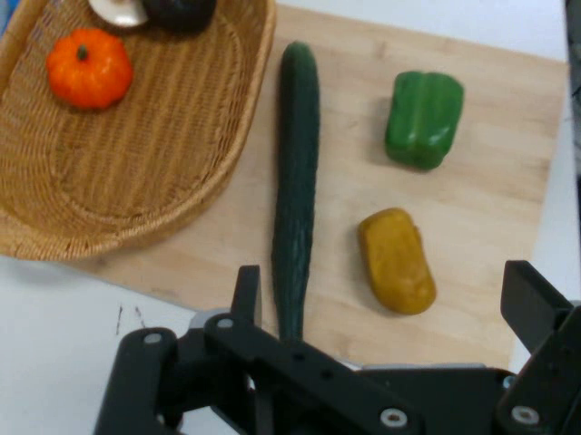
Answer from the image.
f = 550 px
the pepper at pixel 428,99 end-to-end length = 3 inches
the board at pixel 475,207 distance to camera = 20 inches
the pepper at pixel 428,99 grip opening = 2 inches
